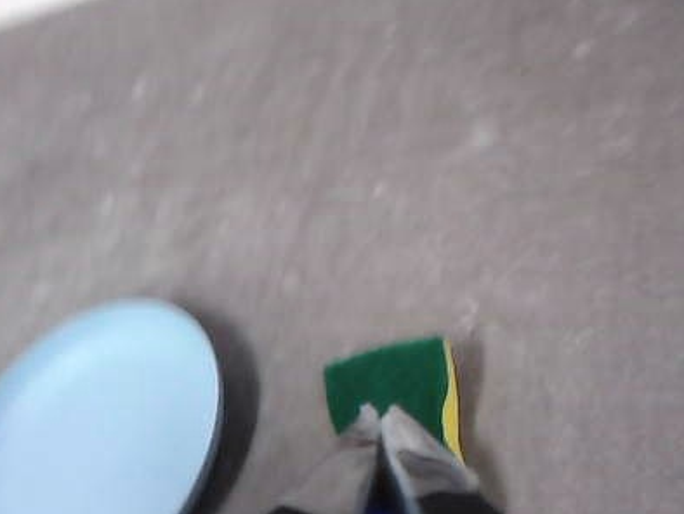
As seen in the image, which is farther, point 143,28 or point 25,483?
point 143,28

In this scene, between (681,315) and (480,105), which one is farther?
(480,105)

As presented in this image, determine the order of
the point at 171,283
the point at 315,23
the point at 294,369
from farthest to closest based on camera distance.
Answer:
the point at 315,23, the point at 171,283, the point at 294,369

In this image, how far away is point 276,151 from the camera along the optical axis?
1.942 ft

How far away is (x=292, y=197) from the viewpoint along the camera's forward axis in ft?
1.82

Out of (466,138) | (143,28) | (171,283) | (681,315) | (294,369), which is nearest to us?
(681,315)

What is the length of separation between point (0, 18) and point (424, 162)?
2.282ft

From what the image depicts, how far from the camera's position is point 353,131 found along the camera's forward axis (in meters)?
0.57

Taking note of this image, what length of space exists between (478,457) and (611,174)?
18.1 centimetres

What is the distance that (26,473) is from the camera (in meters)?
0.50

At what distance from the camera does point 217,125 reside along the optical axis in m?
0.65

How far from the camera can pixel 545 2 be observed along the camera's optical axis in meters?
0.55

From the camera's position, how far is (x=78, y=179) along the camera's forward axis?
69.3 centimetres

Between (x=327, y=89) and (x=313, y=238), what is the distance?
0.15 metres

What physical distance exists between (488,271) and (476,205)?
0.169 feet

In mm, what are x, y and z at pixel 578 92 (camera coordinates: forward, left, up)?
(488, -149, 103)

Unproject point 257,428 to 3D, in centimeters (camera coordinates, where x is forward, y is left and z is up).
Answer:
(45.1, 4.8, -9.9)

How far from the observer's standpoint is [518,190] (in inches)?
18.31

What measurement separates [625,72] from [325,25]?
27.4cm

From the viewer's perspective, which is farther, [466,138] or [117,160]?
[117,160]

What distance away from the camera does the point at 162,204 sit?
0.62 metres

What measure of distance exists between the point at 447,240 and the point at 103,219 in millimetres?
309

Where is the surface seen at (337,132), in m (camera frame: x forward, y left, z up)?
(0.574, 0.003, 0.090)
